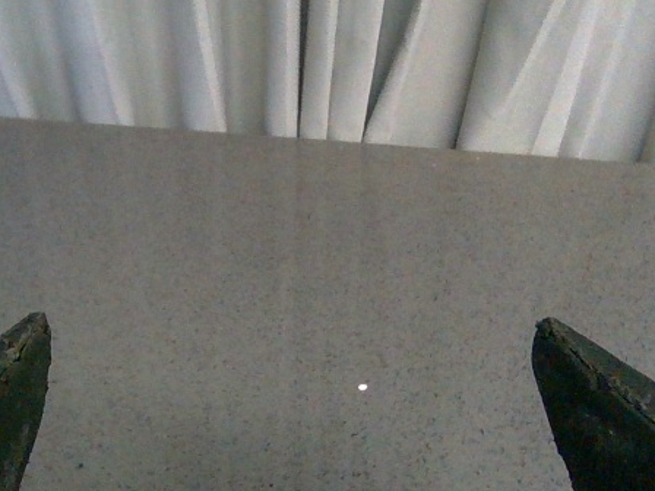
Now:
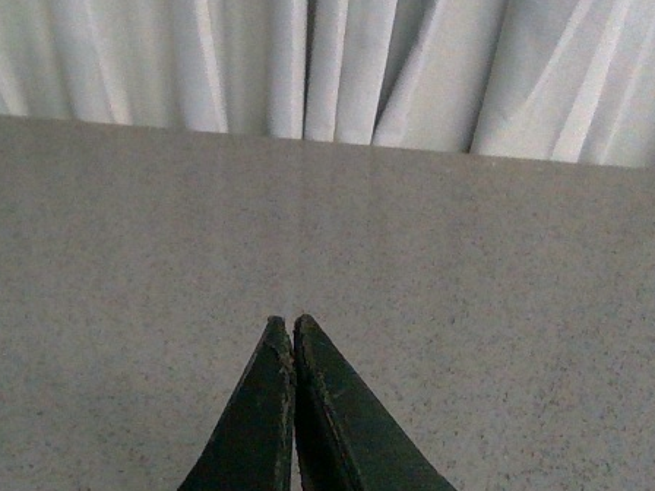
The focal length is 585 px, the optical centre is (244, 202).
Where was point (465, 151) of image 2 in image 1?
[451, 147]
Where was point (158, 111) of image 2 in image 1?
[161, 113]
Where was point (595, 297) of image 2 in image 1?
[568, 276]
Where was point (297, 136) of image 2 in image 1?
[292, 135]
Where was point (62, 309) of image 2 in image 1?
[72, 290]
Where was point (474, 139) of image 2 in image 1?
[459, 136]
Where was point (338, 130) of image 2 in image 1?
[331, 129]
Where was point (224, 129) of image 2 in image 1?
[223, 129]
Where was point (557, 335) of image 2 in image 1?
[532, 310]
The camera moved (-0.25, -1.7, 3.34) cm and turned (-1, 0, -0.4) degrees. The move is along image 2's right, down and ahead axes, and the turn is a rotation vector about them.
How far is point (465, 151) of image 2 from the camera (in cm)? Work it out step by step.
Match in image 1: (451, 147)
Lens distortion: small
Corrected for the turn = (451, 147) rotated by (1, 0, 0.4) degrees = (452, 138)
Shift in x = 452 - 465 = -13 px
Pixels from centre = 452 - 244 = 208 px
Depth = (focal length * move right - pixels from centre * move ahead) / shift = (585 * (-0.25) - 208 * 3.34) / (-13) = (-146.25 - 694.72) / (-13) = -840.97 / (-13) = 64.7 cm
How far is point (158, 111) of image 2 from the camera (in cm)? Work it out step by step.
Match in image 1: (161, 113)
Lens distortion: small
Corrected for the turn = (161, 113) rotated by (1, 0, 0.4) degrees = (161, 102)
Shift in y = 102 - 111 = -9 px, too small to triangulate
Depth by eye ~ 70.0 cm
